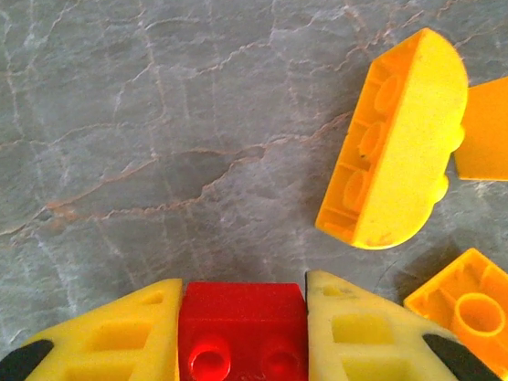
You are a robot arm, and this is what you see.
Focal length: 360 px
### Would the curved yellow brick seen at (398,148) make it through a 2 cm-wide passage? Write 1 for yes and 0 for no.
0

### How much length does the curved yellow brick seen at (398,148) have (centimetres)?
6.2 cm

### Where along the depth axis is the grey table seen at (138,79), counting from the camera (centimetres)?
12.0 cm

### For this image, determine the depth of the red brick seen at (243,331). In centimetres, please.
7.9 cm

### So how far is the grey table from the curved yellow brick seen at (398,148) (centimetres)?
8.4 cm

